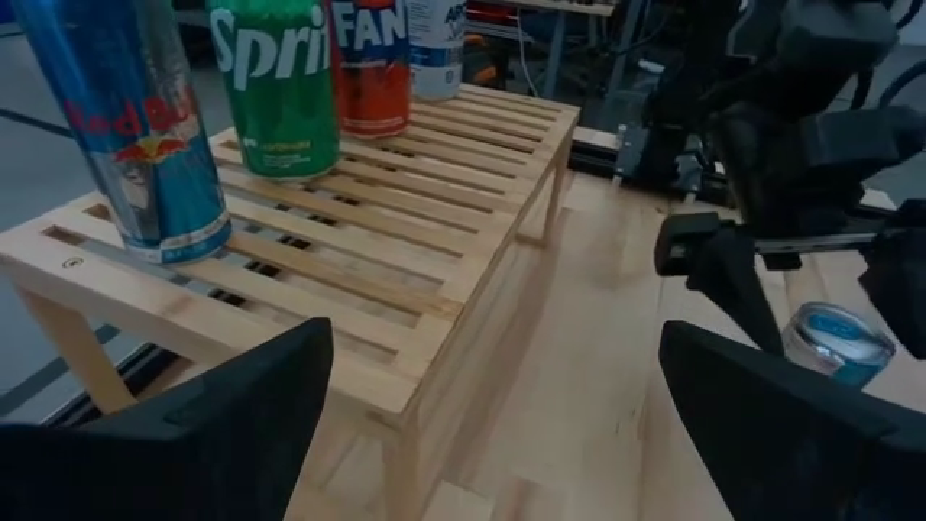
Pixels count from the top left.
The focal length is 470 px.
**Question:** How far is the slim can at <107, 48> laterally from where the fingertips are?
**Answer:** 0.148 m left, more or less.

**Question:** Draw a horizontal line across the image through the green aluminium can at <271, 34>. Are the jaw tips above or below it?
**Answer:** The jaw tips appear below the green aluminium can at <271, 34> in the image.

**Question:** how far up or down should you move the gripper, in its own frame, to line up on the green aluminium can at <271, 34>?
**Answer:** You'd move 0.087 m up.

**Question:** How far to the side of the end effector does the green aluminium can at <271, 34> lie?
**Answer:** It's 0.116 m left.

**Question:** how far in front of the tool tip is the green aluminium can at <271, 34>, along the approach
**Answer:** 0.183 m from the fingertips.

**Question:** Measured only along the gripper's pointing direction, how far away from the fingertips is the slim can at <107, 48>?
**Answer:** Around 0.098 m to go.

